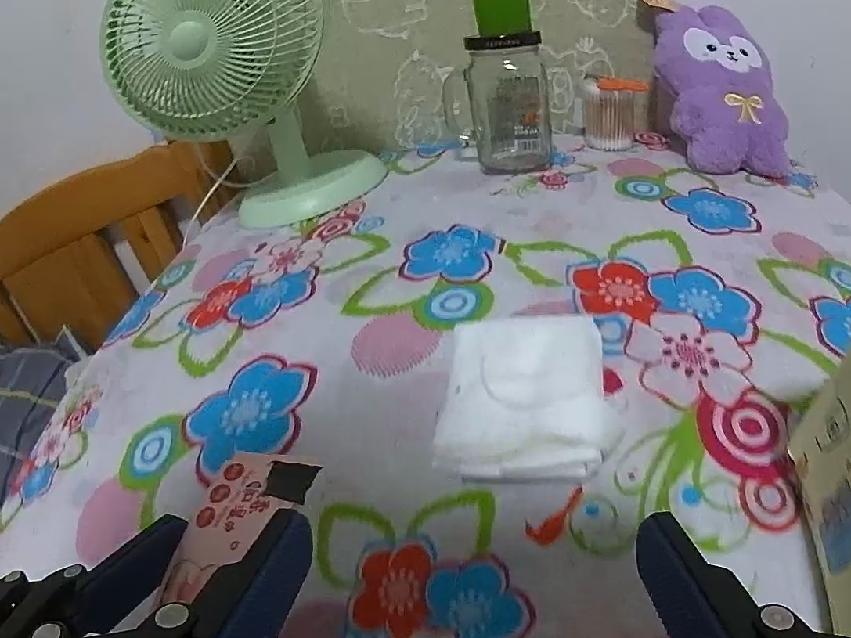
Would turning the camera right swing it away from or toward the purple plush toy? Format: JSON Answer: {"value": "toward"}
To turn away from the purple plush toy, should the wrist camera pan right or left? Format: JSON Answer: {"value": "left"}
